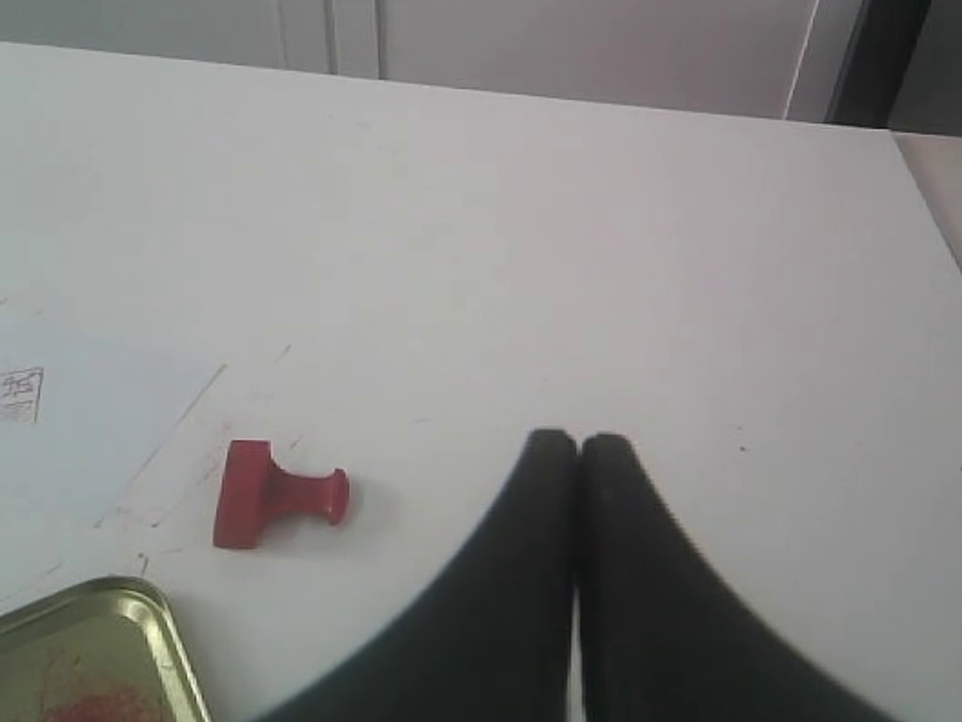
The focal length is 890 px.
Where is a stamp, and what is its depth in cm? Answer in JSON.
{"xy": [275, 495], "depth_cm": 39.6}
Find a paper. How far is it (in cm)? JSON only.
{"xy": [73, 406], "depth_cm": 44.2}
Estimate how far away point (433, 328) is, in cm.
50.6
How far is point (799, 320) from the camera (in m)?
0.538
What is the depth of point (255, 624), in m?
0.366
